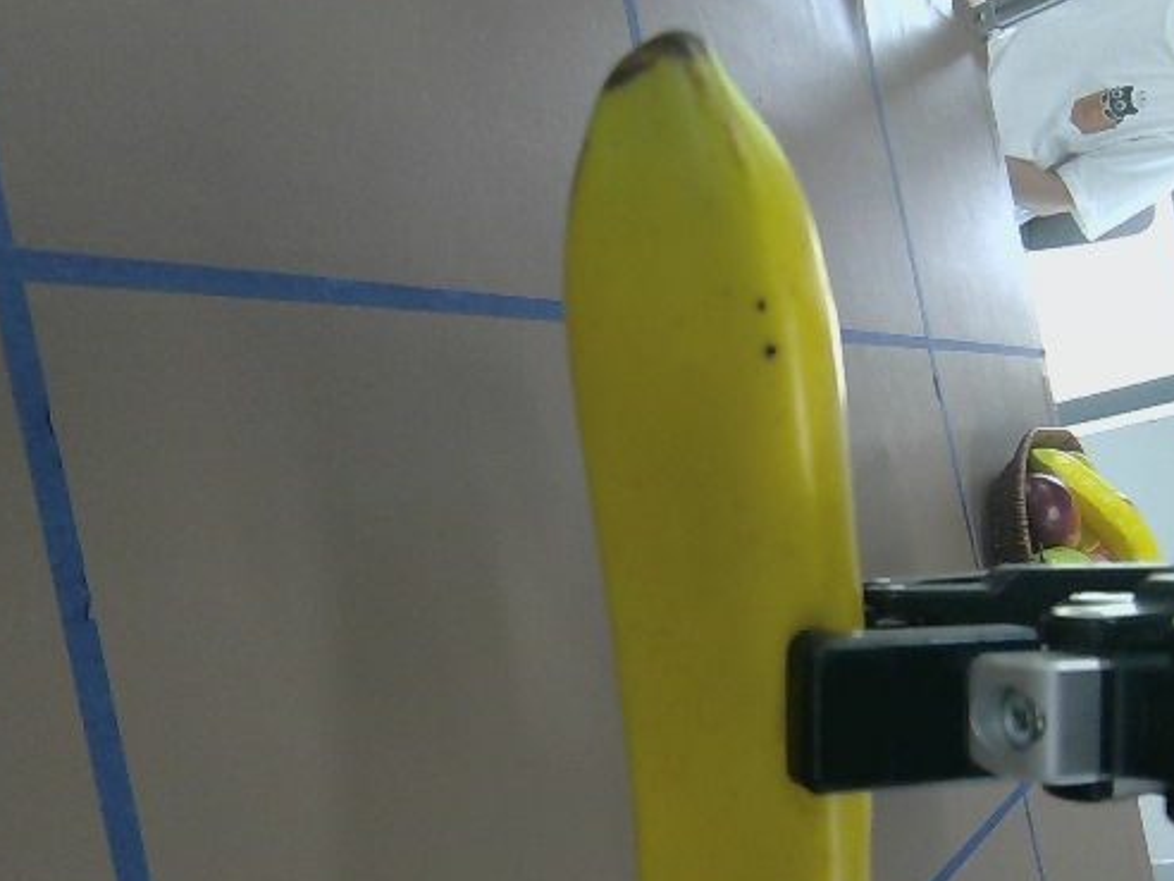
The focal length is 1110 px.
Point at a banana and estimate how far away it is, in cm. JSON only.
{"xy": [700, 313], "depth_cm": 14.3}
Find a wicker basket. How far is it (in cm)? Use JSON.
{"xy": [1008, 493], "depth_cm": 100.2}
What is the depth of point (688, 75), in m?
0.140
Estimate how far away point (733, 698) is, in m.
0.154
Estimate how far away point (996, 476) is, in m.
1.048
